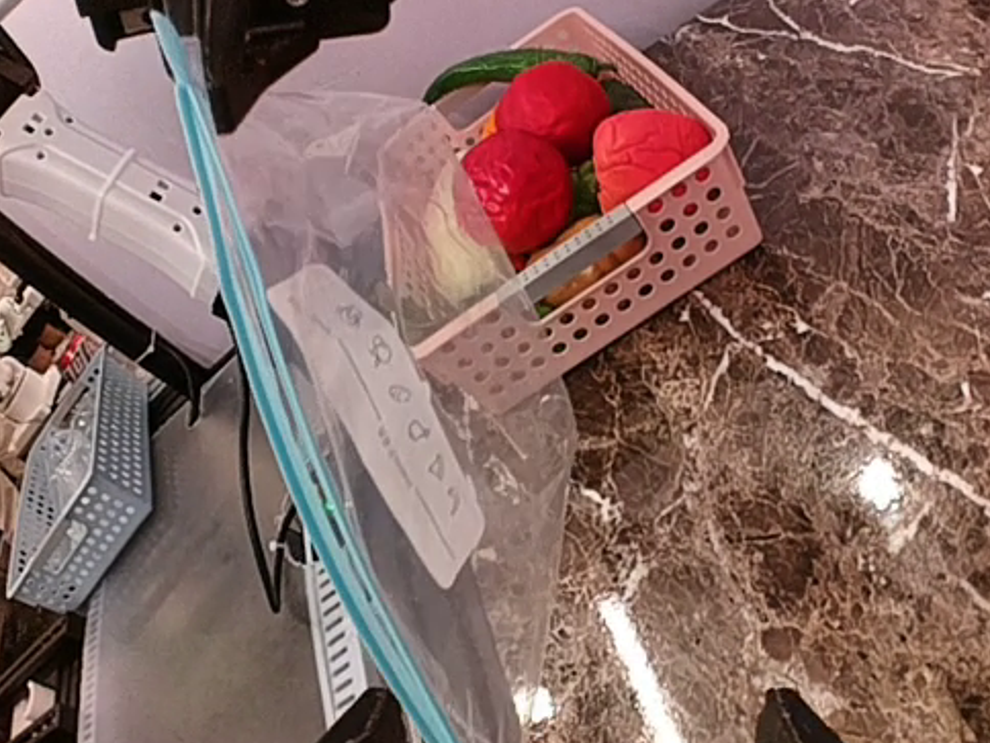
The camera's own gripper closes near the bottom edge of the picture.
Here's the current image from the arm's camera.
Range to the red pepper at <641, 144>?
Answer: 33.5 cm
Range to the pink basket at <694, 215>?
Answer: 35.9 cm
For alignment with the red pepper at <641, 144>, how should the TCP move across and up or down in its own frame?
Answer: Right 3.0 cm, up 4.4 cm
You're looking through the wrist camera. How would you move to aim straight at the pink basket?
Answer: Right 5.9 cm, up 0.5 cm
